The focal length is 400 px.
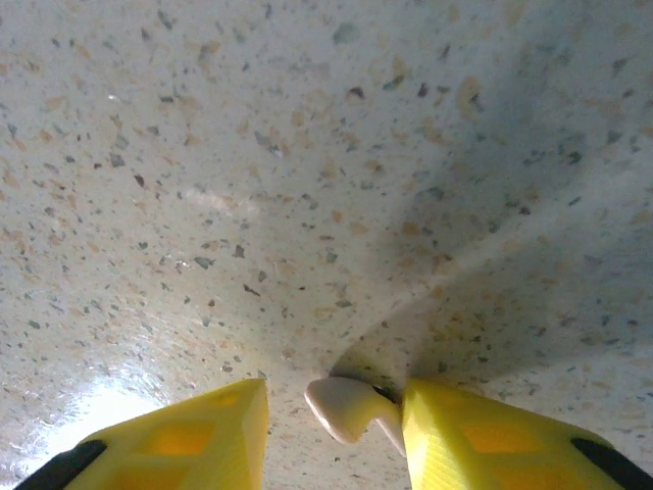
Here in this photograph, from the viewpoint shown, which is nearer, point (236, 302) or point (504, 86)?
point (504, 86)

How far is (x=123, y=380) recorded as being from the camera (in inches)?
4.83

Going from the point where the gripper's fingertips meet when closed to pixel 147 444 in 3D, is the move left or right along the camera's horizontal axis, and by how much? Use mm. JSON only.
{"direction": "left", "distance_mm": 31}

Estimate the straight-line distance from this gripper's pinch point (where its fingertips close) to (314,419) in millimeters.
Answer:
21

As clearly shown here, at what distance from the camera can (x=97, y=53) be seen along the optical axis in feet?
0.220

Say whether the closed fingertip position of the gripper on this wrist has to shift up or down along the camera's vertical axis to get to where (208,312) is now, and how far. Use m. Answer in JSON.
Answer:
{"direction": "up", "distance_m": 0.019}

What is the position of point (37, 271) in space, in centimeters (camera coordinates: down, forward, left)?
(0.6, 10.4, 7.6)

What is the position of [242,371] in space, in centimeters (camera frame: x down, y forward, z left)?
(3.2, 10.5, 2.3)

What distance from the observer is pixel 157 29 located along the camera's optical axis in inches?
2.46

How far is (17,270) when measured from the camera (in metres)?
0.105

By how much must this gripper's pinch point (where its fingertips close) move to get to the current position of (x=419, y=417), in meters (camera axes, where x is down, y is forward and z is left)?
(-0.003, -0.017, -0.016)

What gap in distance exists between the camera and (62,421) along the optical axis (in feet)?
0.491

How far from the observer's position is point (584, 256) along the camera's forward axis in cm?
6.6

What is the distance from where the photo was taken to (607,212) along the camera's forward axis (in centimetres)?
6.1

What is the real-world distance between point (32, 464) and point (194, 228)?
0.184 metres

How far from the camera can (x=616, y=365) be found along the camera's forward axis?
76 mm

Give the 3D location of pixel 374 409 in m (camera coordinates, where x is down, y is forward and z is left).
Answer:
(0.036, 0.090, -0.011)

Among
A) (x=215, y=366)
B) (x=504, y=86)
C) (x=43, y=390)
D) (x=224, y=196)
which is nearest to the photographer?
(x=504, y=86)

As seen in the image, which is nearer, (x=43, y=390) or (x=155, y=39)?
(x=155, y=39)

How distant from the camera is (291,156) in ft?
0.225

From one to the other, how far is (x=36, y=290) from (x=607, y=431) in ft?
0.476

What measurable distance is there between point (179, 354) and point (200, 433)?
0.139ft

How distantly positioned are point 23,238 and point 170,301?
40 millimetres

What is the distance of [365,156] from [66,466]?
6.4 centimetres

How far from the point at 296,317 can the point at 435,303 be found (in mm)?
31

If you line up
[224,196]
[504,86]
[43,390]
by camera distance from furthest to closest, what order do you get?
[43,390], [224,196], [504,86]
